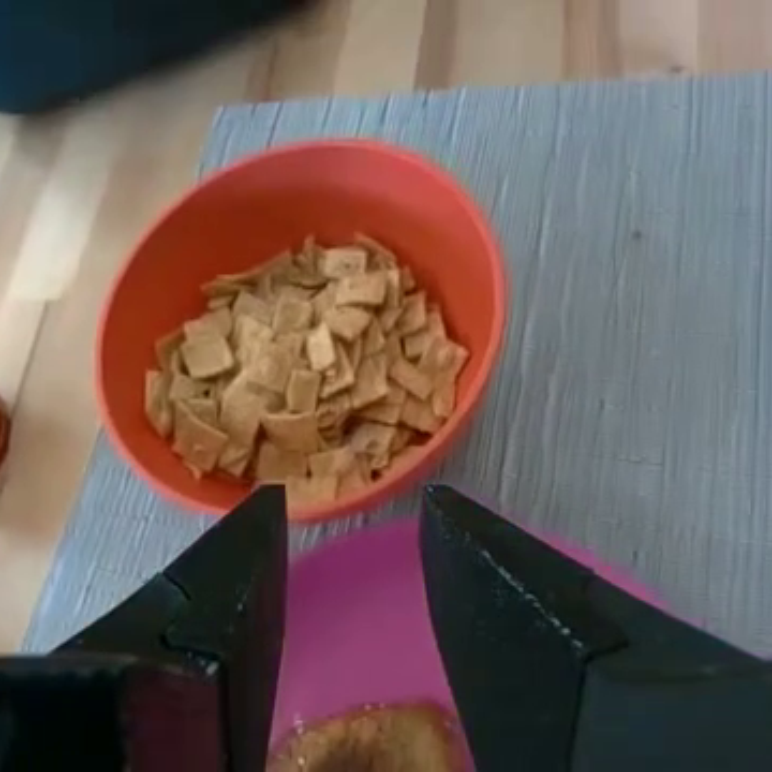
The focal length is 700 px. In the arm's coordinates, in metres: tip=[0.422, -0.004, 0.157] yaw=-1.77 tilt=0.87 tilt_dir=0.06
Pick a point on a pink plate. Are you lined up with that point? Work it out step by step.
Pink plate: pixel (359, 657)
Spot straight below the gripper: (461, 649)
Offset right in the image ≈ -0.036 m
Offset up in the image ≈ -0.002 m
Image right, in the arm's axes = (cos(yaw), sin(yaw)) = (cos(-1.77), sin(-1.77)) = (-0.198, -0.980)
Image up, in the arm's axes = (-sin(yaw), cos(yaw)) = (0.980, -0.198)
Move = offset right × image right + offset up × image up = -0.036 × (-0.198, -0.980) + (-0.002) × (0.980, -0.198) = (0.005, 0.036) m
Goal = tip + move = (0.422, -0.004) + (0.005, 0.036) = (0.427, 0.032) m
Length of the move = √(0.005² + 0.036²) = 0.036 m
Lined up (within 0.02 m)? 0.036 ≥ 0.02, so no
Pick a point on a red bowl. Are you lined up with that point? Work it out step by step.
Red bowl: pixel (335, 189)
Spot straight below the gripper: (461, 649)
Offset right in the image ≈ -0.024 m
Offset up in the image ≈ 0.171 m
Image right, in the arm's axes = (cos(yaw), sin(yaw)) = (cos(-1.77), sin(-1.77)) = (-0.198, -0.980)
Image up, in the arm's axes = (-sin(yaw), cos(yaw)) = (0.980, -0.198)
Move = offset right × image right + offset up × image up = -0.024 × (-0.198, -0.980) + 0.171 × (0.980, -0.198) = (0.172, -0.010) m
Goal = tip + move = (0.422, -0.004) + (0.172, -0.010) = (0.594, -0.014) m
Length of the move = √(0.172² + (-0.010)²) = 0.172 m
Lined up (within 0.02 m)? 0.172 ≥ 0.02, so no
